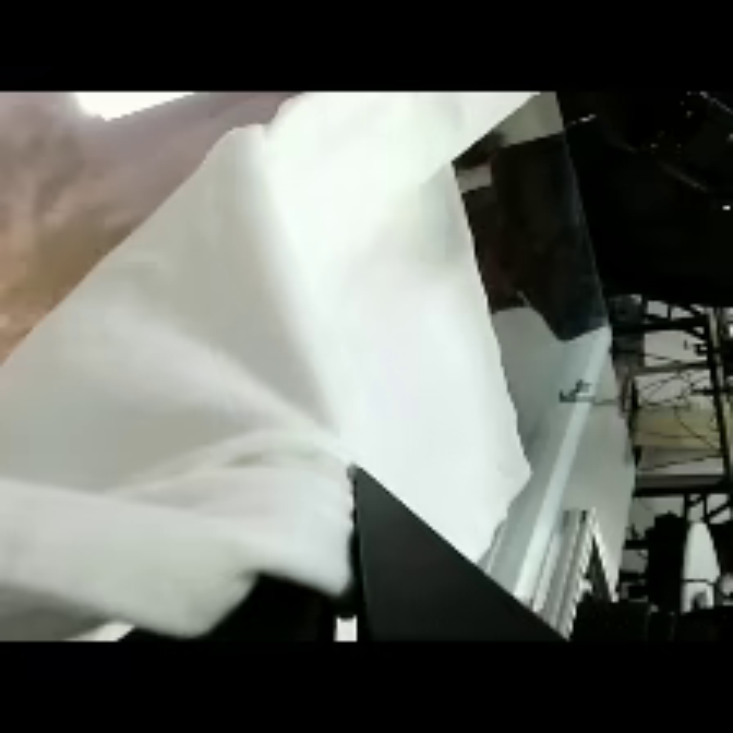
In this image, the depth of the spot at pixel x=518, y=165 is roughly 86.0 centimeters.
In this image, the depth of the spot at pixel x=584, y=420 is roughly 99.1 centimeters.
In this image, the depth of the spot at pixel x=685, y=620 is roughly 75.5 centimeters.
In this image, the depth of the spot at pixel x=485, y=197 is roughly 75.7 centimeters.
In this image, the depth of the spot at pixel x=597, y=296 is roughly 112.0 centimeters.
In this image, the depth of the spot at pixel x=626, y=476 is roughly 117.1 centimeters.
